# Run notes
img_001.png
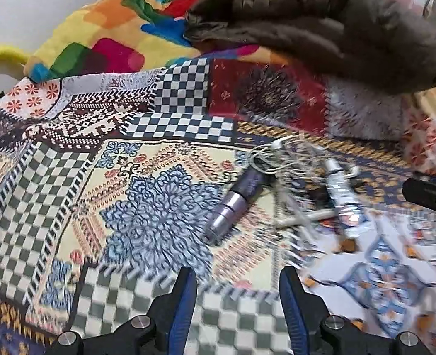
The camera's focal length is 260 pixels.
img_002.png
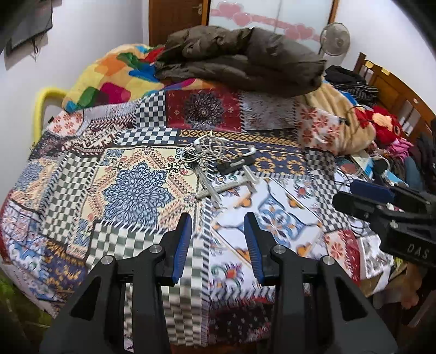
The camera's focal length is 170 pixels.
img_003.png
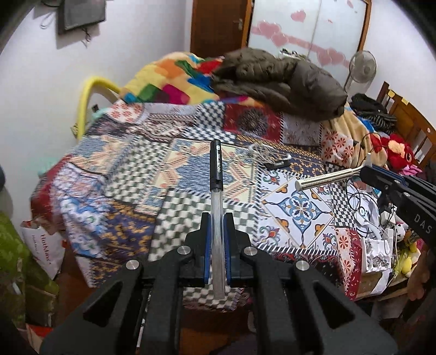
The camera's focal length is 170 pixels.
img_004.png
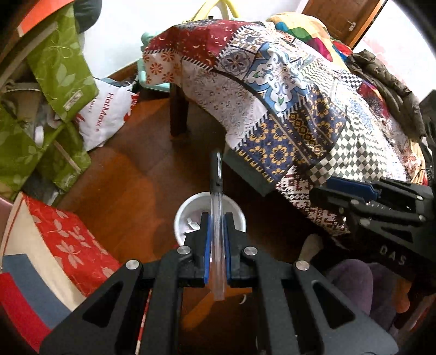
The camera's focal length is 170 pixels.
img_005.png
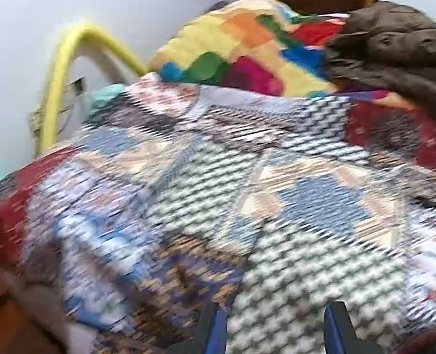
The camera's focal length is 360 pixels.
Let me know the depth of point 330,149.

59.9 centimeters

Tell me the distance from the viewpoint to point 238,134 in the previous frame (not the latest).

29.3 centimeters

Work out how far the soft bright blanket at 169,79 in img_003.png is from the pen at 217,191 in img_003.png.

69.2 centimeters

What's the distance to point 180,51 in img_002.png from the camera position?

45.5 centimeters

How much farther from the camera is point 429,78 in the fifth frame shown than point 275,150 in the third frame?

15.0 centimeters

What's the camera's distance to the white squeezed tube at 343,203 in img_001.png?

23.8 centimeters

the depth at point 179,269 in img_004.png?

6.7 centimeters

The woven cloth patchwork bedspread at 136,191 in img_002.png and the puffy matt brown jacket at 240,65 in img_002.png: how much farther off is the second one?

9.1 centimeters

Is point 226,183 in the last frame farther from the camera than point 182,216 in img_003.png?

yes

